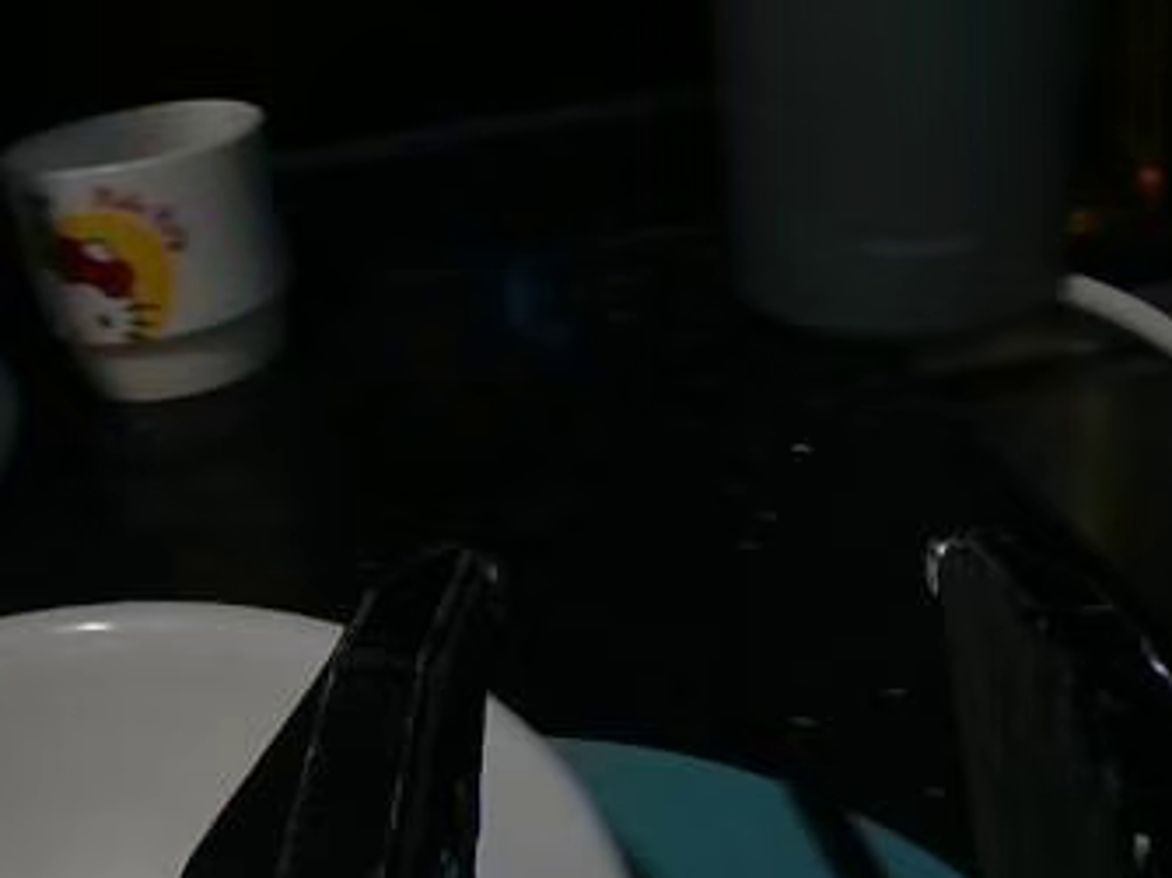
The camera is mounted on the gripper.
### What would you say the width of the small white cup at pixel <145, 215> is, in cm? No need to be exact. Answer in a sentence.
The span of the small white cup at pixel <145, 215> from edge to edge is 8 cm.

### What's the depth of the small white cup at pixel <145, 215> in this frame, in cm? No need to be exact. Answer in a sentence.
From where the picture was taken, the small white cup at pixel <145, 215> is about 44 cm away.

